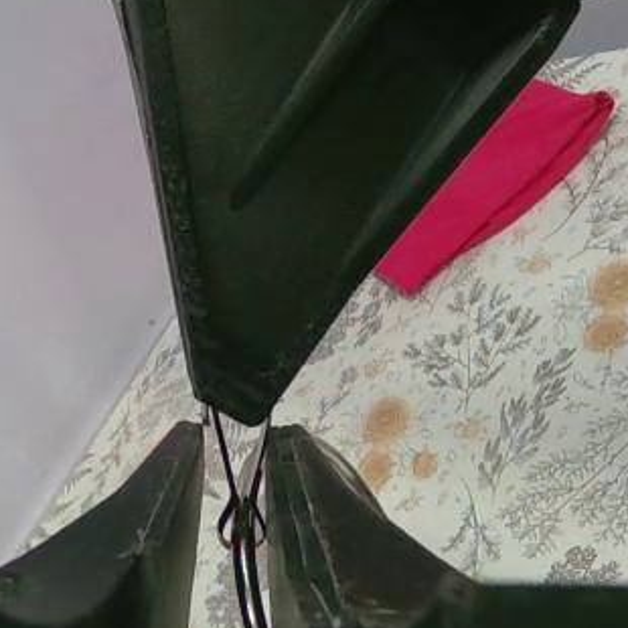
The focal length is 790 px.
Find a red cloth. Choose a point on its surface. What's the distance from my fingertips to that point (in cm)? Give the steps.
Where the fingertips would meet: pixel (228, 442), depth ~ 14.9 cm
Red cloth: pixel (552, 124), depth ~ 62.9 cm
Forward = object depth - fingertip depth = 62.9 - 14.9 = 48.0 cm
Right of the fingertips ~ 24.8 cm
Down from the fingertips ~ -19.4 cm
Straight-line distance = sqrt(forward**2 + right**2 + down**2) = sqrt(48.0**2 + 24.8**2 + (-19.4)**2) = 57.4 cm
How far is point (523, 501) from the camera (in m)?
0.467
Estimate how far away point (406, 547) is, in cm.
8.7
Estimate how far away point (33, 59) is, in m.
0.758
